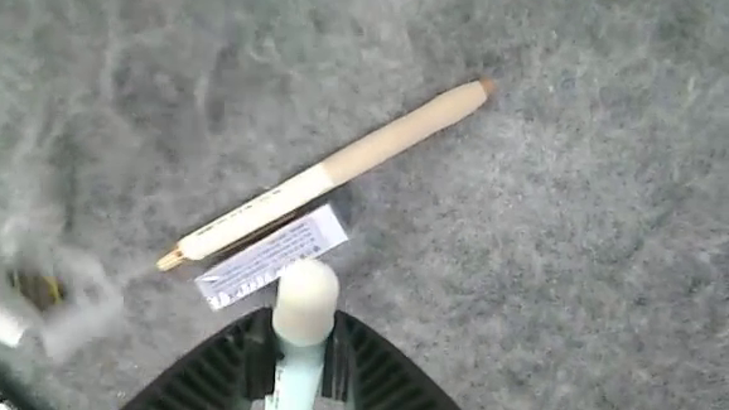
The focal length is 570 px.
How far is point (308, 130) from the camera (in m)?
0.217
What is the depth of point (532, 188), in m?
0.218
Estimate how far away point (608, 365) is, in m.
0.235
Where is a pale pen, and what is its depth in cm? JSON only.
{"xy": [302, 299], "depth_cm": 12.1}
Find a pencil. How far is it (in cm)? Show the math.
Location: (326, 174)
Edges: (157, 268), (490, 85)
Size in the image = sqrt((490 - 157)^2 + (268 - 85)^2) = 380 px
Physical size ≈ 15.0 cm
Distance = focal length * physical size / size in the image = 570 * 15.0 / 380 = 22.5 cm
